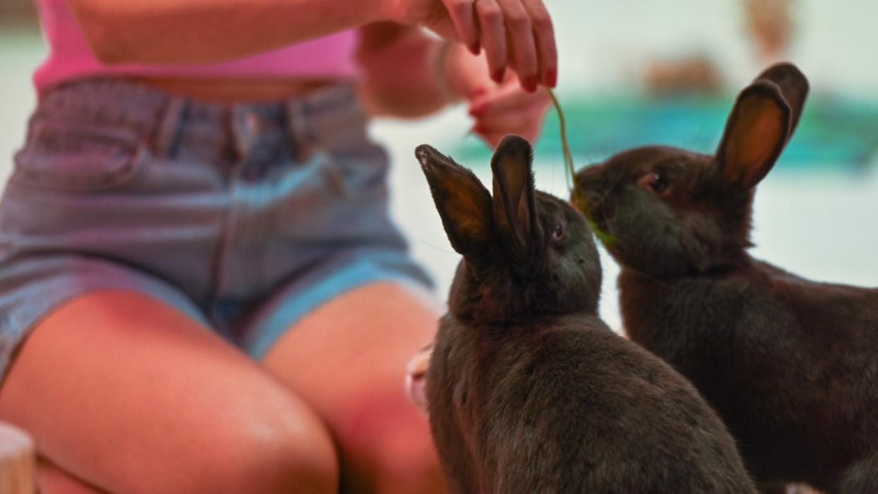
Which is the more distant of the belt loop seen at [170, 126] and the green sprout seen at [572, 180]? the belt loop
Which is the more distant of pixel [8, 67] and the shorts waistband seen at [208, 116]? pixel [8, 67]
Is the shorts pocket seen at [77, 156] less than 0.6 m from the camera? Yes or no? no
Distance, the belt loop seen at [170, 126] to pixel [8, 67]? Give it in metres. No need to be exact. about 0.8 m
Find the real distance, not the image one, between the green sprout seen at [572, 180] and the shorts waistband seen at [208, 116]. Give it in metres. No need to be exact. about 0.4 m
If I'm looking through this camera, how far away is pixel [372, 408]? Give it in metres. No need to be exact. about 1.3 m
